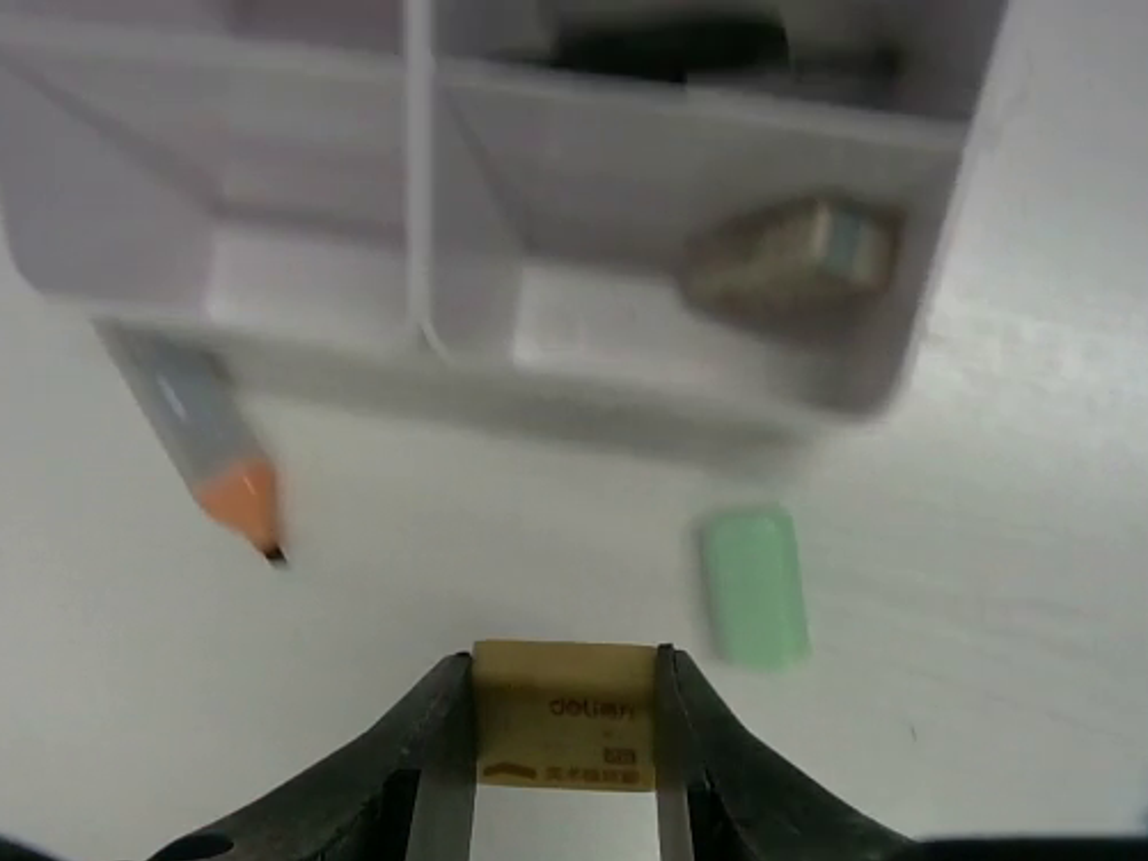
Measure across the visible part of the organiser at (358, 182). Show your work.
Real span ≈ 19.0 cm
Edge pixels: (1, 207), (947, 207)
Span in the image = 947 - 1 = 946 px
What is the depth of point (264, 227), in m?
0.256
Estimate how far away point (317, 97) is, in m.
0.176
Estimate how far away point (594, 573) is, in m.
0.254
